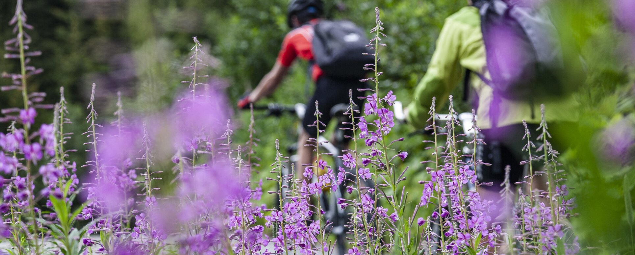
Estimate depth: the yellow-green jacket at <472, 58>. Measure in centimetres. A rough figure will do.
347 cm

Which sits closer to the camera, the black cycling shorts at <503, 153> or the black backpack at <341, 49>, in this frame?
The black cycling shorts

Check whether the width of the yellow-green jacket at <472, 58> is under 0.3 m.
No

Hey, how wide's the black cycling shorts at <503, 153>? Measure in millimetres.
373 mm

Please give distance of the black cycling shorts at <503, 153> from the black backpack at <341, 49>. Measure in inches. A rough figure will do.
60 in

